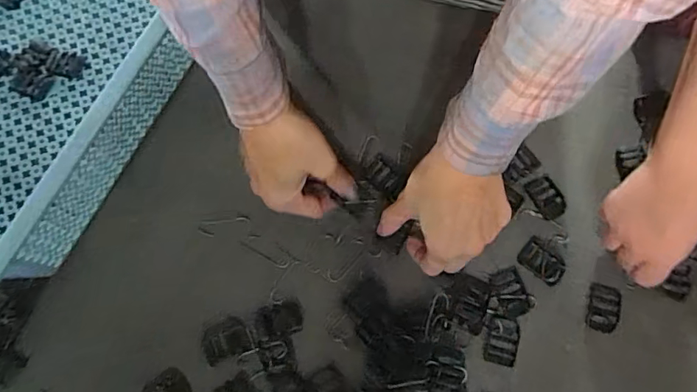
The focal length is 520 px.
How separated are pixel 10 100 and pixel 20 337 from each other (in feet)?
0.760

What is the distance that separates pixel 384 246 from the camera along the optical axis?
468 millimetres

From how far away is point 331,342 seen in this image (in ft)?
1.469

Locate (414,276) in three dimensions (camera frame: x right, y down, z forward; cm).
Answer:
(5.7, 7.0, 45.7)

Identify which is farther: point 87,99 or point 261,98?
point 87,99

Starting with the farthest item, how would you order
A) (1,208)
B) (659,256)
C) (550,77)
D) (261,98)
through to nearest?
(1,208) > (659,256) > (261,98) > (550,77)

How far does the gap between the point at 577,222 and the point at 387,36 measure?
256 millimetres

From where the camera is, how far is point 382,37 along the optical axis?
0.530 m

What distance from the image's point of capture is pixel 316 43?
52.4 cm

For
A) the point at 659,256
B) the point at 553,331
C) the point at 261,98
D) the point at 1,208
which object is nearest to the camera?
the point at 261,98

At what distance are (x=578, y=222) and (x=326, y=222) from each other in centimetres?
22.5

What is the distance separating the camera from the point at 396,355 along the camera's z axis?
0.438 metres

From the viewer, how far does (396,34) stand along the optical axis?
53.1cm

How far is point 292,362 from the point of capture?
443 millimetres

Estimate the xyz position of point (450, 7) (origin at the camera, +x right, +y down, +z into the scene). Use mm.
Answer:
(105, -193, 538)

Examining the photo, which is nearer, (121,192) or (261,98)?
(261,98)

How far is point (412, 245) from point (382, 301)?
0.055 m

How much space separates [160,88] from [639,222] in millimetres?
424

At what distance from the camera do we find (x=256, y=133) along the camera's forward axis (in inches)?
14.58

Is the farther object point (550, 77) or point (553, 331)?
point (553, 331)

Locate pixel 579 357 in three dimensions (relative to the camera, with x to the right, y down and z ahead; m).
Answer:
(0.193, 0.135, 0.438)

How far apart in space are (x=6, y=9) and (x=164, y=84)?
0.707 feet

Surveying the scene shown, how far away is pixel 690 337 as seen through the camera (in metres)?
0.437
